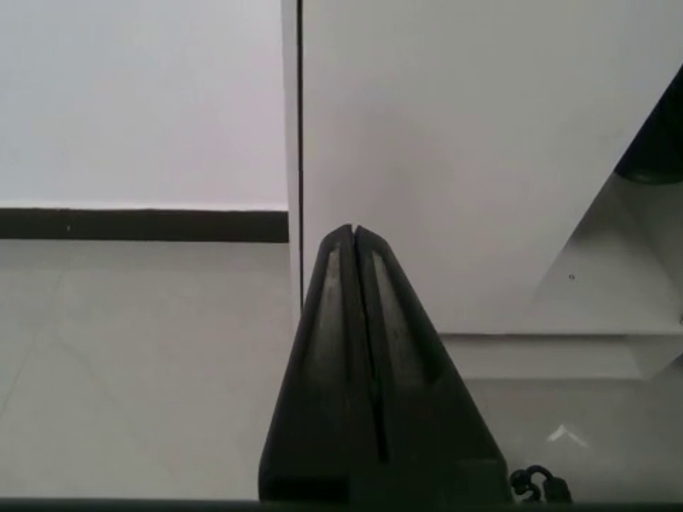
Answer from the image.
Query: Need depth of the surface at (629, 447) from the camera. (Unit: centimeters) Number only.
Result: 54.7
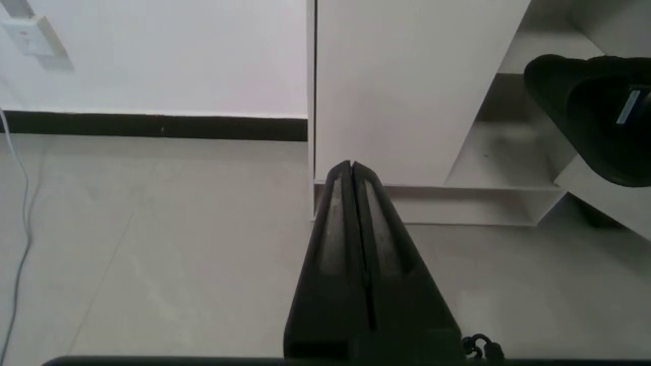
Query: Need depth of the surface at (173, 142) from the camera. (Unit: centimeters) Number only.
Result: 71.2
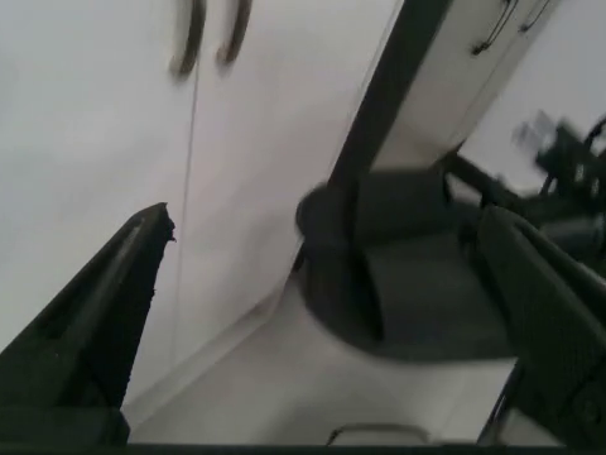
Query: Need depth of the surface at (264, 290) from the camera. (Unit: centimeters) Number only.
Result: 40.3
